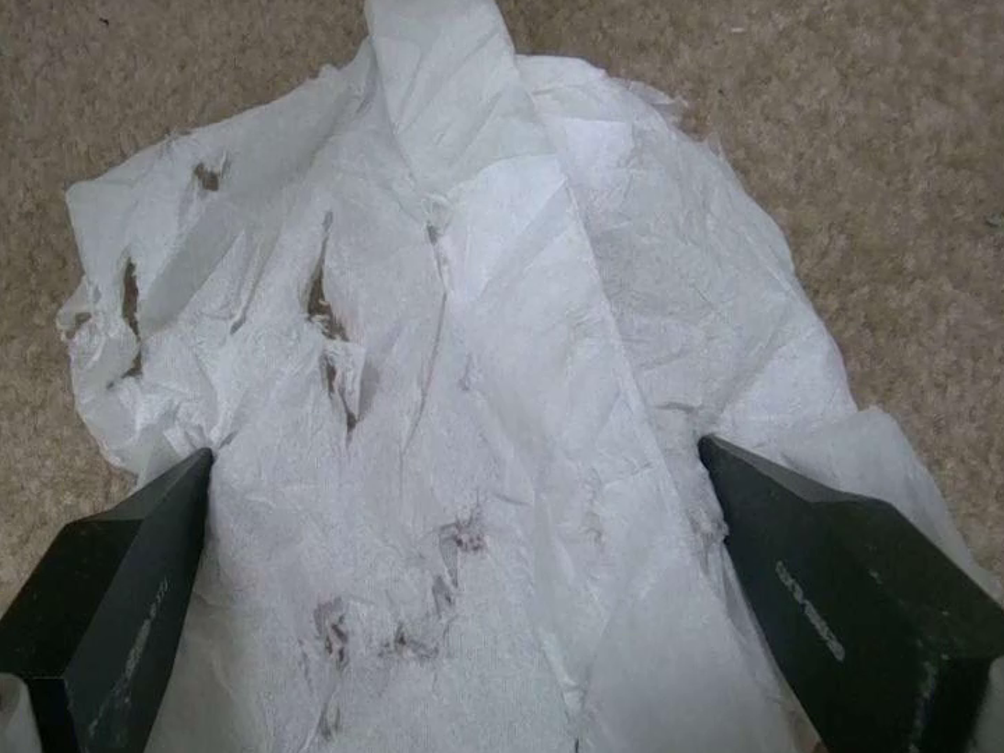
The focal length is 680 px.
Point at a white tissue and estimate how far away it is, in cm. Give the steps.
Location: (456, 299)
Edge pixels: (111, 460), (840, 435)
Size in pixels = √((840 - 111)² + (460 - 435)²) = 729 px
True size ≈ 13.1 cm
Depth = focal length · true size / size in pixels = 680 · 13.1 / 729 = 12.2 cm
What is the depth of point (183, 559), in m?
0.114
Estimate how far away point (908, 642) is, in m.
0.081
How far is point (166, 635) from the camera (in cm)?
10.9
